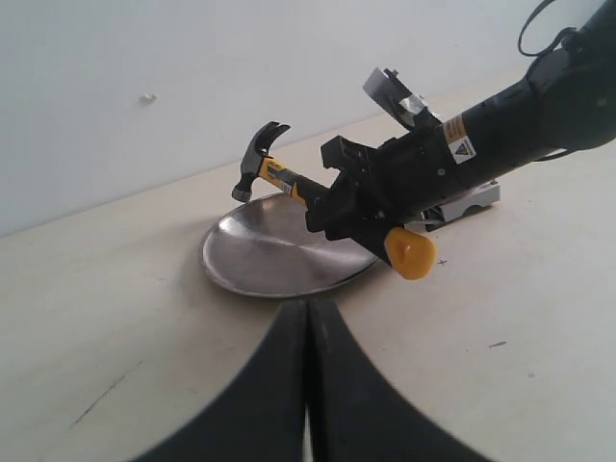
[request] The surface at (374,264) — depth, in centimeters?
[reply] about 46.7 centimeters
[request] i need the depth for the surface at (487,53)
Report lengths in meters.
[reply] about 0.913 meters
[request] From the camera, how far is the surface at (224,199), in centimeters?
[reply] about 64.1 centimeters
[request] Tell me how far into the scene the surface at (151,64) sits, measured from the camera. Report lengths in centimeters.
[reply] about 63.5 centimeters
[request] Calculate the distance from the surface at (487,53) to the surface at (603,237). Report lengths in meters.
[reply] about 0.563 meters
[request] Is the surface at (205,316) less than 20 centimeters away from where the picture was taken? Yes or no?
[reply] no
